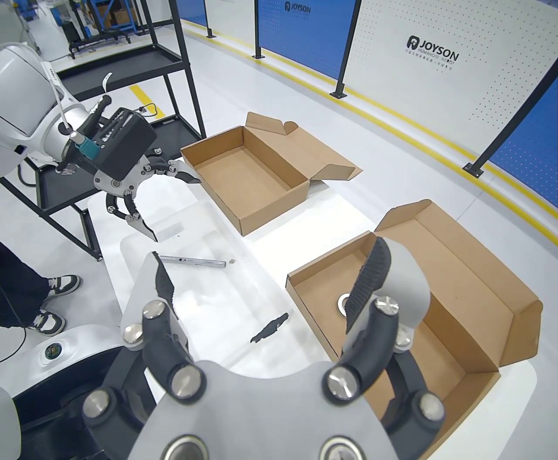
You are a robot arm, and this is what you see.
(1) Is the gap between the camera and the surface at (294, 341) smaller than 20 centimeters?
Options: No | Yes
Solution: No
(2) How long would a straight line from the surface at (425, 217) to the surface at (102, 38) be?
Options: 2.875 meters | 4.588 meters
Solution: 4.588 meters
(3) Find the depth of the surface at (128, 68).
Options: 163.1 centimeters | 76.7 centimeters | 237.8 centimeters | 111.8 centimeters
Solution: 76.7 centimeters
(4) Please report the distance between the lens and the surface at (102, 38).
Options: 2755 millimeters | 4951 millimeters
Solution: 2755 millimeters
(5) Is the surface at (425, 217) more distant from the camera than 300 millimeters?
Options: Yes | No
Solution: Yes
